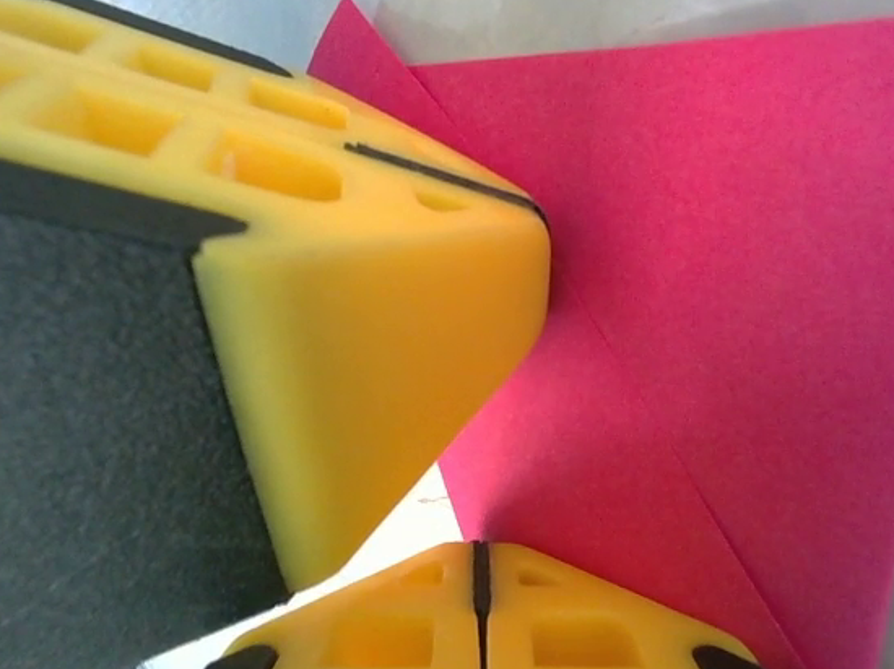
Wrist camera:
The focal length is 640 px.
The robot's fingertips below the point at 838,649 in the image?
No.

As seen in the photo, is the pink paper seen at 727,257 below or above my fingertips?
In the photo, the pink paper seen at 727,257 is above the fingertips.

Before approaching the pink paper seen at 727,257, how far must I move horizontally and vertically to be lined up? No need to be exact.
Slide 22 mm to the right and 53 mm up.

